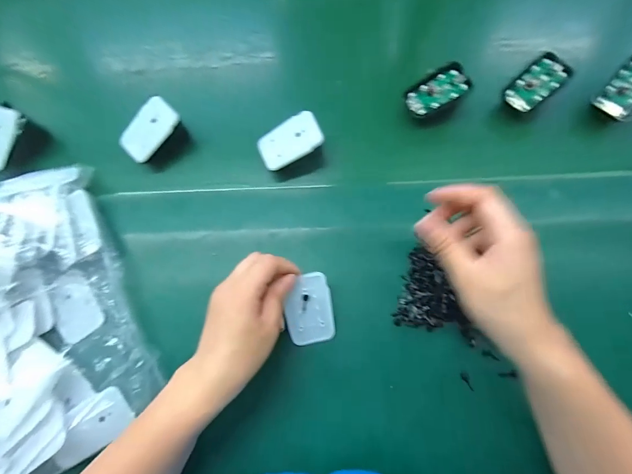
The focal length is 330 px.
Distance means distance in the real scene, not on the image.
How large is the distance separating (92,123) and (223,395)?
3.261ft

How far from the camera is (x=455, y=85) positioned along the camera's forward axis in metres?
0.37

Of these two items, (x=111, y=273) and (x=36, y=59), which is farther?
(x=36, y=59)

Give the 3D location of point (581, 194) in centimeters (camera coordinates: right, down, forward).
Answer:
(29.8, -4.8, 37.1)

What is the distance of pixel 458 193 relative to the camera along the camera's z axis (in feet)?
0.84

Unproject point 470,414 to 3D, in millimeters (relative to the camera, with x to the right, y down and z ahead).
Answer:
(144, 164, 308)

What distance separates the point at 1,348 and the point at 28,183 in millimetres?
163

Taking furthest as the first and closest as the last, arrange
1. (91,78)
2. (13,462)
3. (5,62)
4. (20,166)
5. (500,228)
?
(91,78), (5,62), (20,166), (13,462), (500,228)

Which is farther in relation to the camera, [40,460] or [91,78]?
[91,78]

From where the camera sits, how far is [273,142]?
36.5 centimetres

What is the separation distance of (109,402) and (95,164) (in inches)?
35.31

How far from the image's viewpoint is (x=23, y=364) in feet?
1.02

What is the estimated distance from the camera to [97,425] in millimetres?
306

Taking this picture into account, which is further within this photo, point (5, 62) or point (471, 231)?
point (5, 62)

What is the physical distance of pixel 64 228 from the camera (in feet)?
1.07

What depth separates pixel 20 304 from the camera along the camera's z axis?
321mm

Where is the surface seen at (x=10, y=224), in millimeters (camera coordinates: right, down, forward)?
(-289, -12, 318)

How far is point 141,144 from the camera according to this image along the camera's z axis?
1.201 feet

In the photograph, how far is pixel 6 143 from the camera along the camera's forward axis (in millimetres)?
373

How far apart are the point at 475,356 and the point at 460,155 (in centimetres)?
27.1

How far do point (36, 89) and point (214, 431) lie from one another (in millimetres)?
950

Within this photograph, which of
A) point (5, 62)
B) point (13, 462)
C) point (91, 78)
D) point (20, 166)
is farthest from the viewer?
point (91, 78)

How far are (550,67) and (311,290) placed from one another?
14.37 inches
